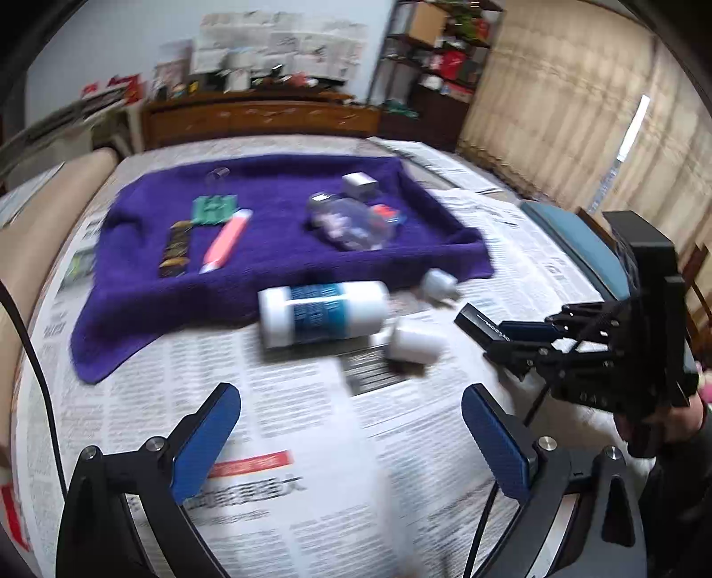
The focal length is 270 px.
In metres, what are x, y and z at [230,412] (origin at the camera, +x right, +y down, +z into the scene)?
(-0.051, 0.043, 0.101)

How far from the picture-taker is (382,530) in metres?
0.109

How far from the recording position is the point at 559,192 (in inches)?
64.85

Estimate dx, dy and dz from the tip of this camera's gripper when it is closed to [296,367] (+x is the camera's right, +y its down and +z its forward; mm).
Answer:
(-34, 0, 32)

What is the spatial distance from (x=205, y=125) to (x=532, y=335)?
2114 millimetres

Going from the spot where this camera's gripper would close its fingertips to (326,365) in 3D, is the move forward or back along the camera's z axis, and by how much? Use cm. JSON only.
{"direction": "forward", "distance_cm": 3.8}

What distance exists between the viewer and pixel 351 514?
0.113 meters

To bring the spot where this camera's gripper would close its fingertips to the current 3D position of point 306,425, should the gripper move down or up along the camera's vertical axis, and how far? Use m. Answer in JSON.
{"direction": "down", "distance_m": 0.029}

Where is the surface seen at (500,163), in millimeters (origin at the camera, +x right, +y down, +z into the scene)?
(1426, -1409, 2082)

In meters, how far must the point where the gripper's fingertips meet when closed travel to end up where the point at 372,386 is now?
0.039

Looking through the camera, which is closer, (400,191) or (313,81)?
(400,191)

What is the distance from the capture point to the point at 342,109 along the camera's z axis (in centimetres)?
169.4

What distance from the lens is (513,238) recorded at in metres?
0.365

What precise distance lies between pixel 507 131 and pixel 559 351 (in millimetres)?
2735

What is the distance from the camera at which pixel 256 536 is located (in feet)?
0.310

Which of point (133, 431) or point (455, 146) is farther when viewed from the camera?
point (455, 146)

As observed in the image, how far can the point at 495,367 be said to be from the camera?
19.5cm

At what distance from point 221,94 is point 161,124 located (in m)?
0.470

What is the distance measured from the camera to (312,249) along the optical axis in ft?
0.759

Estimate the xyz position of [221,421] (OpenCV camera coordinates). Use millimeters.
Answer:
(-51, 44, 92)

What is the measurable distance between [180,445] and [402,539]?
121mm

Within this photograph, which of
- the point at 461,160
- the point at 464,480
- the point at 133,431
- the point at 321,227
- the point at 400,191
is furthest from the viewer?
the point at 461,160

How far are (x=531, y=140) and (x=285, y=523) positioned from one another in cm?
277.6

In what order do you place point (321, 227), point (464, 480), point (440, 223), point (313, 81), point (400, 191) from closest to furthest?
point (464, 480) → point (321, 227) → point (440, 223) → point (400, 191) → point (313, 81)

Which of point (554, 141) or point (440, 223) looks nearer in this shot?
point (440, 223)

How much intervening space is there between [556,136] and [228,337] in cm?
265.0

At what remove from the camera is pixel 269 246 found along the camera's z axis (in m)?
0.222
